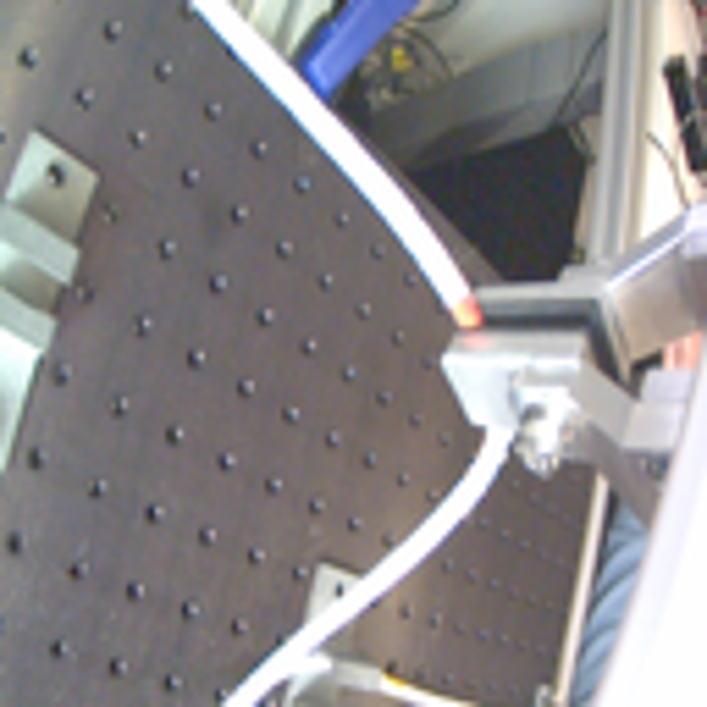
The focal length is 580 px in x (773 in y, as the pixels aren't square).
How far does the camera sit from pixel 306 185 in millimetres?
261

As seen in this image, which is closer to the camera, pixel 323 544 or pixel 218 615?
pixel 218 615

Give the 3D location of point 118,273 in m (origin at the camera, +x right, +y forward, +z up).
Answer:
(-0.088, 0.209, 0.023)

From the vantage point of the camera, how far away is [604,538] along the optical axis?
454mm

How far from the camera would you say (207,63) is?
9.11 inches

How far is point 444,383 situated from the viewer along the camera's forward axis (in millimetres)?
323

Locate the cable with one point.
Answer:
(389, 201)

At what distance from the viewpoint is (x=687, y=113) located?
549mm

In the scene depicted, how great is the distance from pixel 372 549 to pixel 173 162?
0.559ft

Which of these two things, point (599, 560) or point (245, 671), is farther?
point (599, 560)

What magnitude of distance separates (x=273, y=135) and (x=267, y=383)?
0.274 feet

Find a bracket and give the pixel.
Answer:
[328, 599]

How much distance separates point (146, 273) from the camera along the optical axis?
216 millimetres

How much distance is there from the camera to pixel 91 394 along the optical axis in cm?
20.3

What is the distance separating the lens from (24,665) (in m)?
0.183

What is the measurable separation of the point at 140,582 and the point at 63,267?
99mm

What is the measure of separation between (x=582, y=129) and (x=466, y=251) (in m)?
0.730

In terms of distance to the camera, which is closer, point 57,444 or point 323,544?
point 57,444

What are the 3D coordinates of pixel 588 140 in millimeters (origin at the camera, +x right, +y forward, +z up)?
(420, 935, 278)
